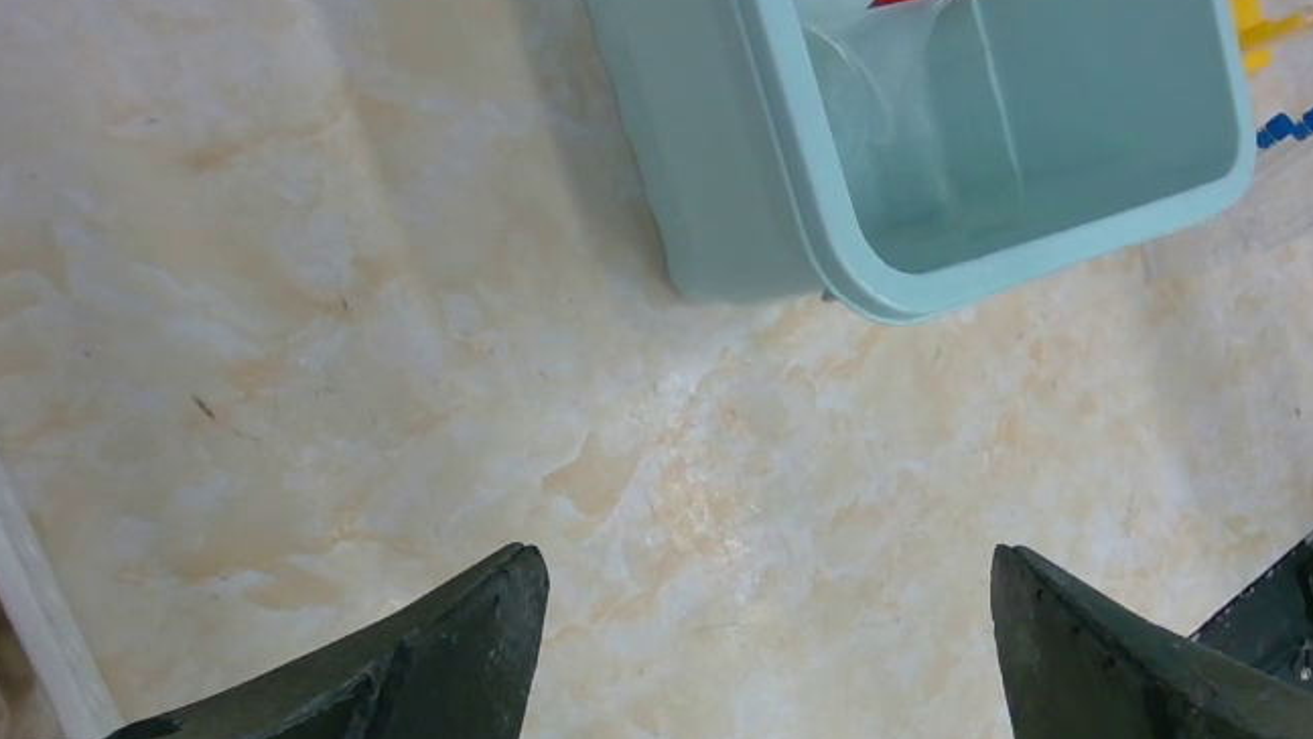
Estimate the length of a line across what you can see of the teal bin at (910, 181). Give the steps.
True span: about 23.7 cm
Opposite edges: (634, 146), (1253, 146)
Span in the image = 1253 - 634 = 619 px
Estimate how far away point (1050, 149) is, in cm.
39.8
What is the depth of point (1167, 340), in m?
0.54
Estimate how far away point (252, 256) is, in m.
0.29
